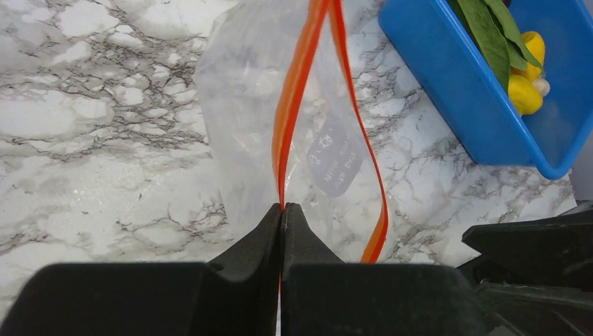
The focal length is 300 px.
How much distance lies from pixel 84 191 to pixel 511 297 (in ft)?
1.26

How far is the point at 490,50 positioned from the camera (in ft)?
1.63

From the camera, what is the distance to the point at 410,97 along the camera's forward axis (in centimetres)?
51.0

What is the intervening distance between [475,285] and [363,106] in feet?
1.20

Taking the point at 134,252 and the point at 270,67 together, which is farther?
the point at 270,67

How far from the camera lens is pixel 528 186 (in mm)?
608

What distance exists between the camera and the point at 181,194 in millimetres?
361

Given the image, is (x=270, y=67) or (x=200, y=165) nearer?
(x=200, y=165)

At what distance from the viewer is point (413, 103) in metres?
0.51

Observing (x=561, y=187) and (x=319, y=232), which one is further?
(x=561, y=187)

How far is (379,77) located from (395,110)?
0.06 meters

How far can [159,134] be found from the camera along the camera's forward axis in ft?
1.17

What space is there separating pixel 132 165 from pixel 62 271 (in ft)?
1.16

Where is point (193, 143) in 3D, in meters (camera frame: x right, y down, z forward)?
(-0.130, -0.035, 0.371)

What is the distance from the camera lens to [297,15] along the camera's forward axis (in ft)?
1.43

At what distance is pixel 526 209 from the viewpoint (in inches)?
23.54

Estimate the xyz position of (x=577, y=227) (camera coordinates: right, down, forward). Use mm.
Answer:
(172, 34, 185)
